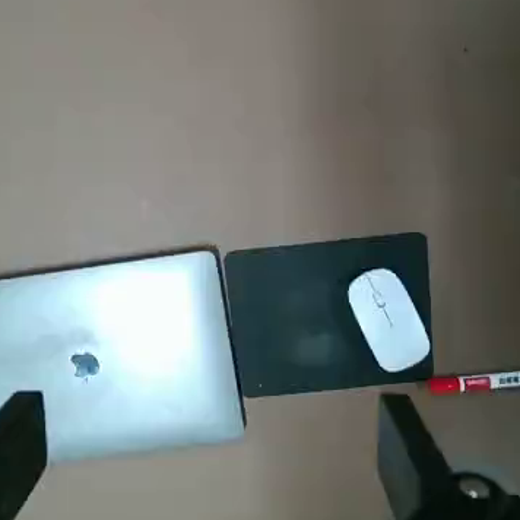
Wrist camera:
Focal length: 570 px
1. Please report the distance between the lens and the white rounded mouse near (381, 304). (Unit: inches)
22.3
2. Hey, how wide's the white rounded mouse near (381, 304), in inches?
2.3
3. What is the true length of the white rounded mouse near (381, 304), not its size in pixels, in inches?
4.3
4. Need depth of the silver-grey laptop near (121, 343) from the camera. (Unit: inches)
23.2
